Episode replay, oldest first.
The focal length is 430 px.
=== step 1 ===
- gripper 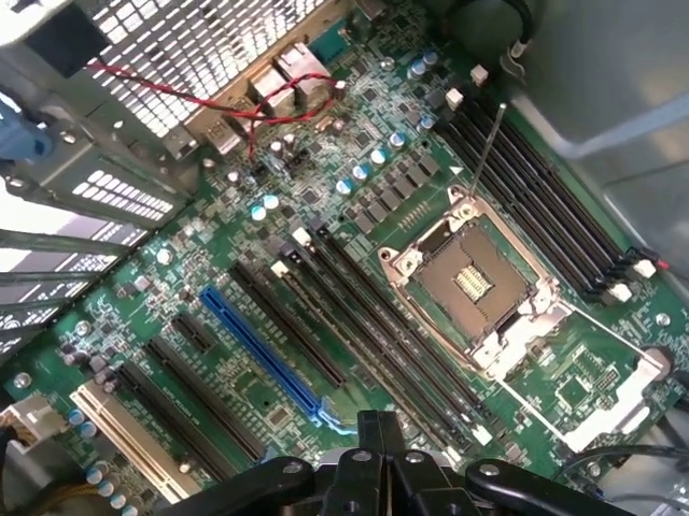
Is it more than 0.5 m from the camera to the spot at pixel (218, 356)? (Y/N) N
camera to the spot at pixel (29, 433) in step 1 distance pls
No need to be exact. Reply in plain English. In camera coordinates, the spot at pixel (29, 433) in step 1 has a depth of 0.20 m.
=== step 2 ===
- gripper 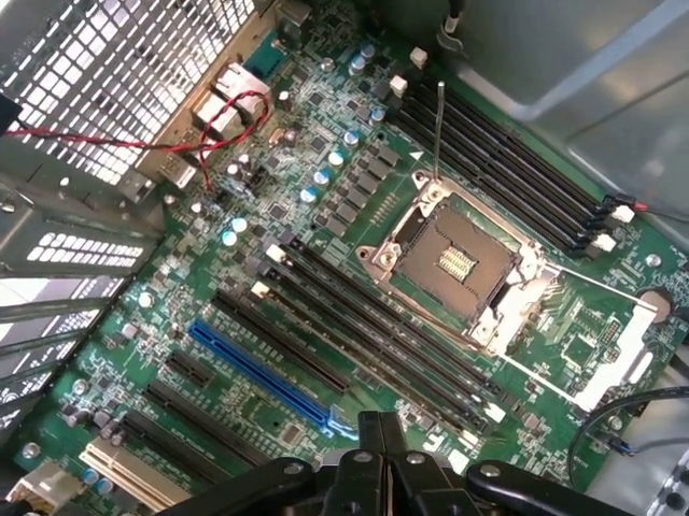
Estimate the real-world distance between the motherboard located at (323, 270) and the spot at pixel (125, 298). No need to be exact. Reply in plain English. The real-world distance between the motherboard located at (323, 270) and the spot at pixel (125, 298) is approximately 0.11 m.
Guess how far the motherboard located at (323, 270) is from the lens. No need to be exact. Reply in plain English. The photo places the motherboard located at (323, 270) at a depth of 0.24 m.
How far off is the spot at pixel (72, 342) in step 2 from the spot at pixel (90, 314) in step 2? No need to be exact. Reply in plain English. Measured in 3D, the distance from the spot at pixel (90, 314) in step 2 to the spot at pixel (72, 342) in step 2 is 0.02 m.
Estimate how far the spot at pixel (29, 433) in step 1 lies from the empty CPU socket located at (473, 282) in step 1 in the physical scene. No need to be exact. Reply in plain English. The segment joining the empty CPU socket located at (473, 282) in step 1 and the spot at pixel (29, 433) in step 1 has a length of 0.24 m.
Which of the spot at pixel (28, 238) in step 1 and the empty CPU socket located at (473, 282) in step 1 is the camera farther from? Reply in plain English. In terms of distance to the camera, between the spot at pixel (28, 238) in step 1 and the empty CPU socket located at (473, 282) in step 1 the larger belongs to the empty CPU socket located at (473, 282) in step 1.
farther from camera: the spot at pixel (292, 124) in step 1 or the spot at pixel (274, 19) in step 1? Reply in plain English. Between the spot at pixel (292, 124) in step 1 and the spot at pixel (274, 19) in step 1, the more distant from the lens is the spot at pixel (292, 124) in step 1.
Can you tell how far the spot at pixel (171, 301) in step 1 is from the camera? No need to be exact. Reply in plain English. The z-distance from the camera to the spot at pixel (171, 301) in step 1 is 0.24 m.
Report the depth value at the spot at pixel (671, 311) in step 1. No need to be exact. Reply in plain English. The scene depth at the spot at pixel (671, 311) in step 1 is 0.26 m.
